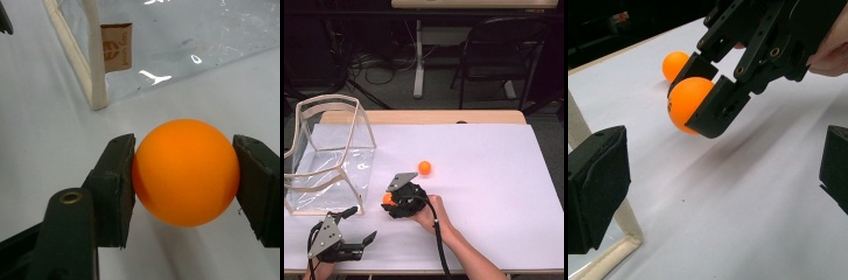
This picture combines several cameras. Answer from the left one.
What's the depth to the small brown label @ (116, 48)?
14.0 centimeters
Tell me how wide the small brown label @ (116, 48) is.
1.6 centimeters
